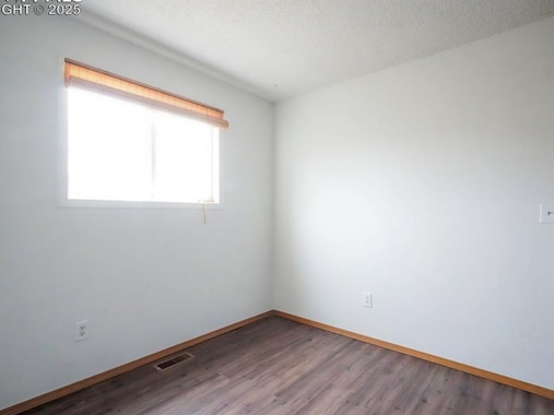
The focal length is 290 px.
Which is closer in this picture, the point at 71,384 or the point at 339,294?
the point at 71,384

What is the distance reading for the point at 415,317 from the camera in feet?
7.71

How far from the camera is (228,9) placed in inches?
73.3

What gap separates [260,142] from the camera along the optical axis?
332cm

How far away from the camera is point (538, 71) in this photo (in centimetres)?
183

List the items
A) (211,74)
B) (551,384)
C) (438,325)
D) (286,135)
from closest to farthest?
(551,384)
(438,325)
(211,74)
(286,135)

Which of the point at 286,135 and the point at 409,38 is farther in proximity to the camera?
the point at 286,135

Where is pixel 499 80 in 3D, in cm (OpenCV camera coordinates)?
(160, -91, 198)

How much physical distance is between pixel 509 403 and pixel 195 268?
2473mm

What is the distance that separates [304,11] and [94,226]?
2.00 meters

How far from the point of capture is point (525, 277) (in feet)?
6.11

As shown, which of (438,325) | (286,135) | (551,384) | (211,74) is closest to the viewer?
(551,384)

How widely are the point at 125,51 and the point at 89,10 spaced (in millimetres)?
316

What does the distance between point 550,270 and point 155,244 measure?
281cm

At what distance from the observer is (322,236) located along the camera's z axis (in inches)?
118

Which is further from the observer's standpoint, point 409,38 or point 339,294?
point 339,294

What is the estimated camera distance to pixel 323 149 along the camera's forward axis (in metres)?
3.01

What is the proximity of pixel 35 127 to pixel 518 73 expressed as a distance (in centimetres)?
315

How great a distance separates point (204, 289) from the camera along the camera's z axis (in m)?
2.75

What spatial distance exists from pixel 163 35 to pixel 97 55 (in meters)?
0.47

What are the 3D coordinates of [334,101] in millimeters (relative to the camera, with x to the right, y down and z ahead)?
(595, -1073, 2917)

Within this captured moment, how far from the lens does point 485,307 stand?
201 centimetres

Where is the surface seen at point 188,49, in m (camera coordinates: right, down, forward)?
(-0.70, -1.26, 2.39)
